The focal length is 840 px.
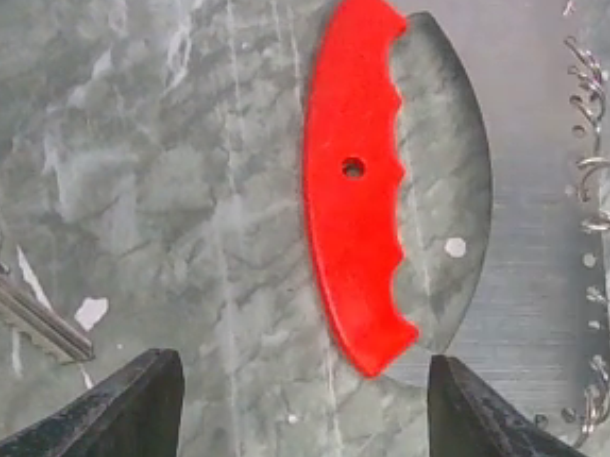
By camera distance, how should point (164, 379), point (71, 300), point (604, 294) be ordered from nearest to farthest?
point (164, 379) → point (71, 300) → point (604, 294)

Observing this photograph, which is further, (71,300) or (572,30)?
(572,30)

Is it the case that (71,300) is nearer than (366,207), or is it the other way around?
(71,300)

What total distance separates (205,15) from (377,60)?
0.173 feet

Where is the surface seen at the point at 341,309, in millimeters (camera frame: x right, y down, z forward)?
(10, 22, 228)

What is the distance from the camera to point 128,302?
0.212 meters

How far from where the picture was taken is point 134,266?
215mm

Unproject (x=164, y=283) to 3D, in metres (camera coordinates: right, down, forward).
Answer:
(-0.036, 0.015, 0.217)

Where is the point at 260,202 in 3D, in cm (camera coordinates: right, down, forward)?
(-1.2, -0.7, 23.4)

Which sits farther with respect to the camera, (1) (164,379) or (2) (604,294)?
(2) (604,294)

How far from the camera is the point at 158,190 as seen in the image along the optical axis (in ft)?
0.730

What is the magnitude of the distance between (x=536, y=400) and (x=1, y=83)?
0.172 metres

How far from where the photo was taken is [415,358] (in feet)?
0.781

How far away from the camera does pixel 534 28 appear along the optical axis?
0.278m

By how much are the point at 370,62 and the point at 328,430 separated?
0.109 meters

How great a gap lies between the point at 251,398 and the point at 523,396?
8.3 cm

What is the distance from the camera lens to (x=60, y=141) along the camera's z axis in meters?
0.215

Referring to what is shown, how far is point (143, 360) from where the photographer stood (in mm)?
138

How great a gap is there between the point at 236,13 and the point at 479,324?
0.379 ft

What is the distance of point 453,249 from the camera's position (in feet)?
0.842

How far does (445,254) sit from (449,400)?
0.140 metres

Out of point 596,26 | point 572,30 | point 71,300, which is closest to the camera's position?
point 71,300

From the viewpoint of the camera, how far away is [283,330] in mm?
228
